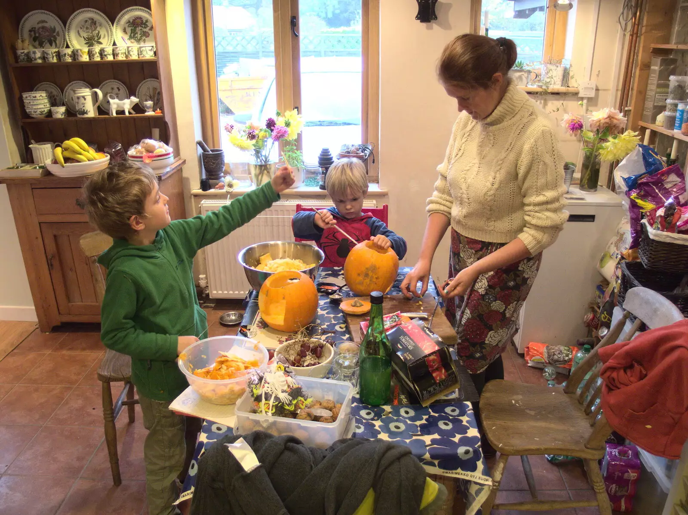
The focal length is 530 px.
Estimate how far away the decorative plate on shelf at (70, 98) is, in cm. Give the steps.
Opposite edges: (86, 82), (68, 110)
True size ~ 19.6 cm
Size in the image = sqrt((86 - 68)**2 + (110 - 82)**2) = 33 px
Distance = focal length * true size / size in the image = 530 * 19.6 / 33 = 314.8 cm
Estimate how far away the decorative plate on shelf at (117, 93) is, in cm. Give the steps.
Opposite edges: (100, 107), (125, 86)
True size ~ 19.7 cm
Size in the image = sqrt((125 - 100)**2 + (107 - 86)**2) = 33 px
Distance = focal length * true size / size in the image = 530 * 19.7 / 33 = 316.4 cm
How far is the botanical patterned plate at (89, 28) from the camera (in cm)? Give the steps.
Opposite edges: (65, 29), (112, 29)
True size ~ 26.9 cm
Size in the image = 112 - 65 = 47 px
Distance = focal length * true size / size in the image = 530 * 26.9 / 47 = 303.3 cm
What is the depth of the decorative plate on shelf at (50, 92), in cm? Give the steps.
Opposite edges: (37, 84), (62, 105)
True size ~ 19.2 cm
Size in the image = sqrt((62 - 37)**2 + (105 - 84)**2) = 33 px
Distance = focal length * true size / size in the image = 530 * 19.2 / 33 = 308.4 cm
